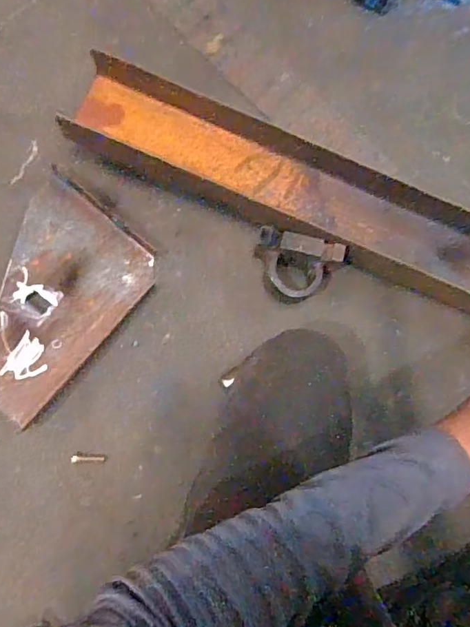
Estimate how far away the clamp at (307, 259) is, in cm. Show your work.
Opposite edges: (258, 240), (345, 261)
Physical size ≈ 13.5 cm
Size in pixels = √((345 − 258)² + (261 − 240)²) = 89 px
Focal length ≈ 470 px
Depth = focal length × physical size ÷ size in pixels = 470 × 13.5 ÷ 89 = 71.3 cm
